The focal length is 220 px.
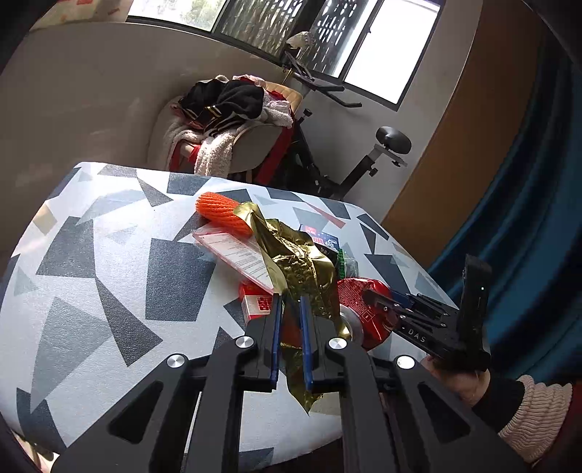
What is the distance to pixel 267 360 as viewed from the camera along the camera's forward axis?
7.2 cm

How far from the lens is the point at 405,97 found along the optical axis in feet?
3.497

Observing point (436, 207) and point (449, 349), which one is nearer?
point (449, 349)

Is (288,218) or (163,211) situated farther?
(288,218)

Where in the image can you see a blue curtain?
(538, 218)

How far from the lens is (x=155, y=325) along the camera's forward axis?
0.703 feet

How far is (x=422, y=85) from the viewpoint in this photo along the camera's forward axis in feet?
3.208

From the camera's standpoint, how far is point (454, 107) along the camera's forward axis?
0.547 m

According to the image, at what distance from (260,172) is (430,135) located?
1.046 meters

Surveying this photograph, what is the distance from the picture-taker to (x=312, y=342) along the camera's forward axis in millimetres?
81

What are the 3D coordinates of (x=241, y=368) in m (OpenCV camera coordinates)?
(-0.017, 0.043, 0.068)

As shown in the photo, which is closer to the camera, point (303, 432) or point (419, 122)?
point (303, 432)

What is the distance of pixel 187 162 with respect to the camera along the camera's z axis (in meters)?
0.865

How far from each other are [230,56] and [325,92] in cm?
66.4

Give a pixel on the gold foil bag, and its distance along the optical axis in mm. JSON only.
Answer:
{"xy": [298, 262], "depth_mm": 177}

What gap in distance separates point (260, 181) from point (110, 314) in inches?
40.83

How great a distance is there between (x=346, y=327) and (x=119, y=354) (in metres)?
0.245

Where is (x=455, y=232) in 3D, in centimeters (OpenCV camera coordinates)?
(64.7, -3.9, 69.7)

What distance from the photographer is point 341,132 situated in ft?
4.404
